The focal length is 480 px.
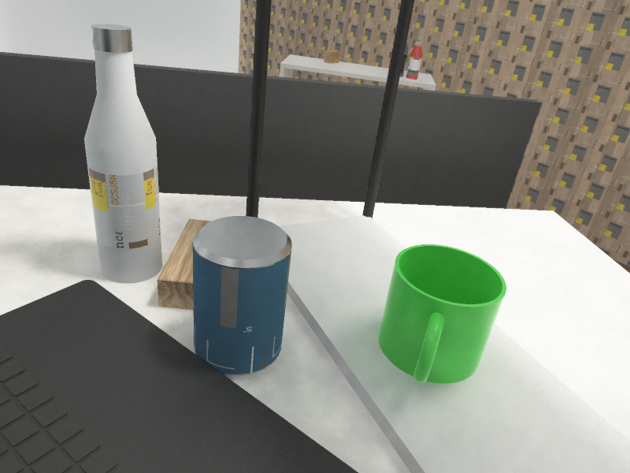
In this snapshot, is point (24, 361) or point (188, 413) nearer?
point (188, 413)

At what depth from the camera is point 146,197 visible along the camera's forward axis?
443 mm

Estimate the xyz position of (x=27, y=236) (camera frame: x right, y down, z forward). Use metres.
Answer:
(-0.314, 0.000, 0.526)

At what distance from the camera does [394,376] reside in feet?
1.268

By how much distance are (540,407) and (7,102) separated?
0.780 m

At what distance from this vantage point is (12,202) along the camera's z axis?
23.17 inches

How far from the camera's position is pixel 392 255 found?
0.554 metres

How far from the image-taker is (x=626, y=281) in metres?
0.590

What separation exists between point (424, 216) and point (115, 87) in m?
0.443

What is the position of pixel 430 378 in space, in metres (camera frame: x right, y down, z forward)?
(0.092, 0.113, 0.384)

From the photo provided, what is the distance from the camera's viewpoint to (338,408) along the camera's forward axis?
1.213 feet

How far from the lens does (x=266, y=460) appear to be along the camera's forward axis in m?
0.311

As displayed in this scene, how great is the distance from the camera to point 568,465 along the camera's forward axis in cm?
33.2

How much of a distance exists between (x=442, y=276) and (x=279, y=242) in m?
0.163

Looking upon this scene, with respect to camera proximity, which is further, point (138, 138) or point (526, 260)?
point (526, 260)

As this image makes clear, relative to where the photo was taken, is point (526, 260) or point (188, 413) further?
point (526, 260)

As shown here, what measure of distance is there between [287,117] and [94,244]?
0.371m

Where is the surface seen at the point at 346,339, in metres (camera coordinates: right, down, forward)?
(0.027, 0.089, 0.418)

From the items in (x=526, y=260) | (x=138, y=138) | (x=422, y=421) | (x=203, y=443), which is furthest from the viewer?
(x=526, y=260)

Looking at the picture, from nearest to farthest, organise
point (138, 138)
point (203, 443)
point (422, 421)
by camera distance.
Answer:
point (203, 443)
point (422, 421)
point (138, 138)

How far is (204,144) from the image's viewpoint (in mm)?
775

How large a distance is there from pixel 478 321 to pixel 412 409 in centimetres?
8.2

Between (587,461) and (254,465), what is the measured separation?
231 millimetres
